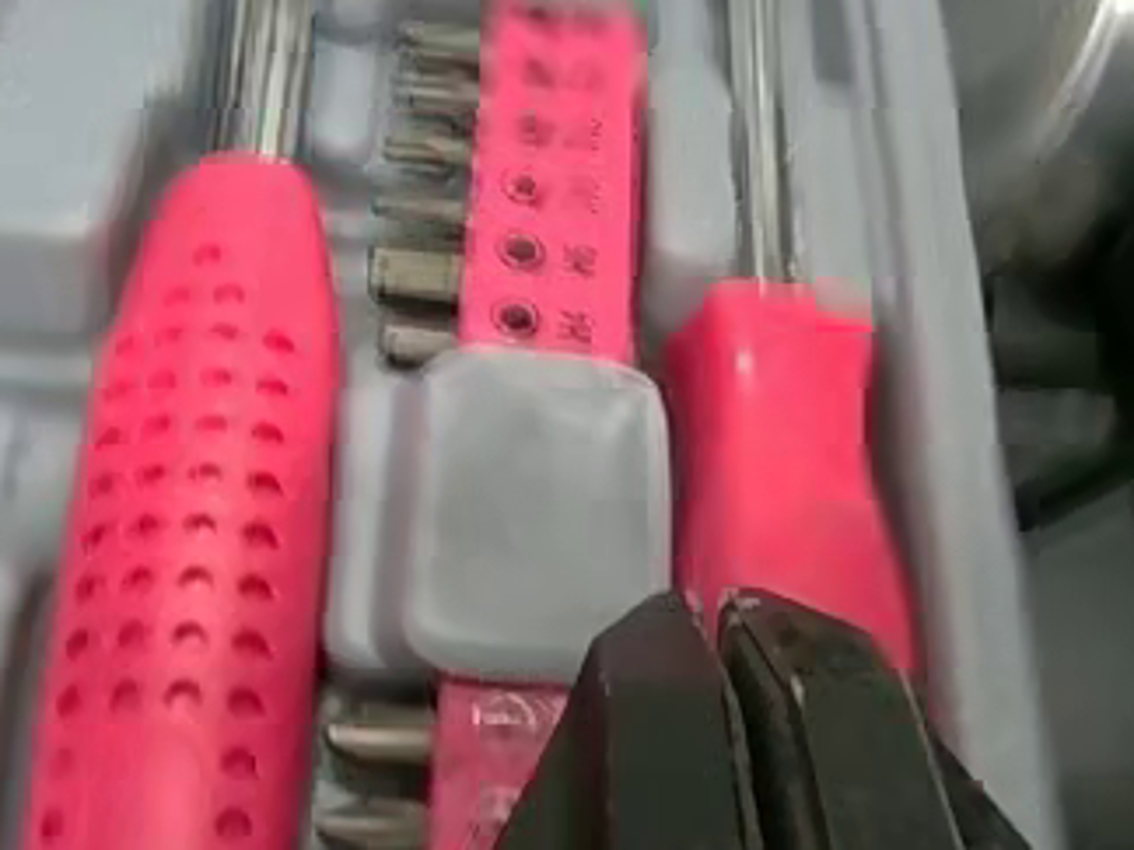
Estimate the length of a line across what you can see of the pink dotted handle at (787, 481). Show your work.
Real span ≈ 1.6 cm
Endpoints: (680, 495), (871, 471)
Span in pixels = √((871 − 680)² + (495 − 471)²) = 193 px
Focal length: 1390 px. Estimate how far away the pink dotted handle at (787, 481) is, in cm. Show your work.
Depth = focal length × real span / span in pixels = 1390 × 1.6 / 193 = 11.5 cm
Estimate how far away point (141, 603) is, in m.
0.099
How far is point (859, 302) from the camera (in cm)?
12.6
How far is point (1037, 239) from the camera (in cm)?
26.6
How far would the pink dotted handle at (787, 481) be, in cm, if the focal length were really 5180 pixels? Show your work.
Depth = focal length × real span / span in pixels = 5180 × 1.6 / 193 = 42.9 cm
